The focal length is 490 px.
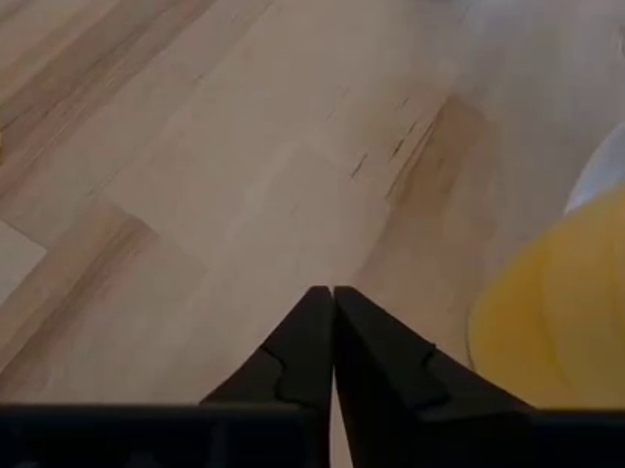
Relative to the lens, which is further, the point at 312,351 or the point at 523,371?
the point at 523,371

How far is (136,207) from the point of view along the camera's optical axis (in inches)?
6.54

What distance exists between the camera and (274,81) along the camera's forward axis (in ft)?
0.668

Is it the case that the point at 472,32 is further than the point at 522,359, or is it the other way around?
the point at 472,32

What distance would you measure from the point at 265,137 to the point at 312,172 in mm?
23

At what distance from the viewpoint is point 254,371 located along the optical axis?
0.068m

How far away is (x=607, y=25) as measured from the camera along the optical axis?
302mm

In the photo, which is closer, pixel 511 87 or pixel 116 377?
pixel 116 377

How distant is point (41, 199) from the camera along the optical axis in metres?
0.156

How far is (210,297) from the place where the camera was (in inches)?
6.50

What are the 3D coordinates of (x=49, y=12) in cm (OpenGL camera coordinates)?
(-9.9, 8.3, -17.8)

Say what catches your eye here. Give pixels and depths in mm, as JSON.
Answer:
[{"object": "mug", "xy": [609, 301], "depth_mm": 132}]

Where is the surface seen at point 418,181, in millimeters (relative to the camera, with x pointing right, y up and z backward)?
(45, 22, -212)

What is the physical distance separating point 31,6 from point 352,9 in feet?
0.450

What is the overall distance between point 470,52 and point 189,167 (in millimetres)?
161

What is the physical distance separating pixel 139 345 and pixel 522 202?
0.176 meters

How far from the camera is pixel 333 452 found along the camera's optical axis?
0.162 metres

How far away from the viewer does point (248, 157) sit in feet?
0.616
